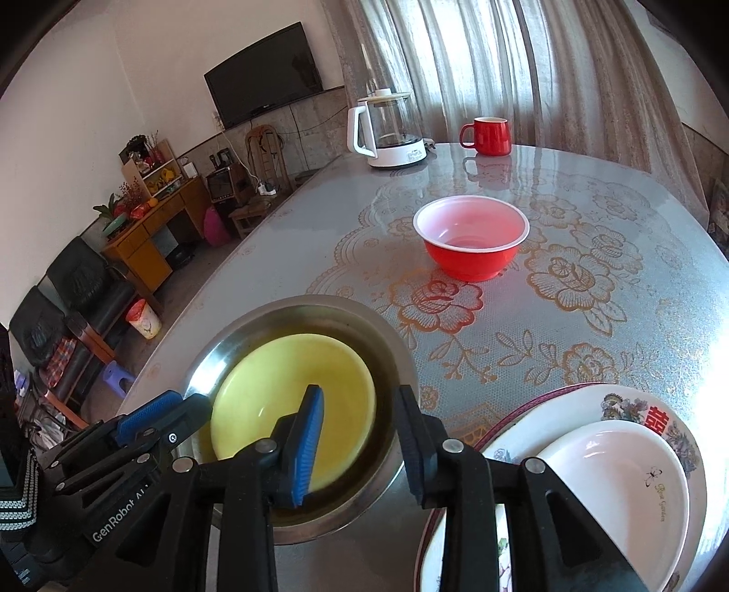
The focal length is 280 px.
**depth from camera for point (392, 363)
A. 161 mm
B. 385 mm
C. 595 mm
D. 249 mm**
A. 161 mm

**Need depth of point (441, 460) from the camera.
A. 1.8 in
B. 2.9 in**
B. 2.9 in

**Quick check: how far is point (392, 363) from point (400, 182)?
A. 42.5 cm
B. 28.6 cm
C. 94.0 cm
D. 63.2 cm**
A. 42.5 cm

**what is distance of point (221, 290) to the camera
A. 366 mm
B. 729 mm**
A. 366 mm

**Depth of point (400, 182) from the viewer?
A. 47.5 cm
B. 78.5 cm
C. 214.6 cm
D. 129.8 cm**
A. 47.5 cm

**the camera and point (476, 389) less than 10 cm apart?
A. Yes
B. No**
B. No

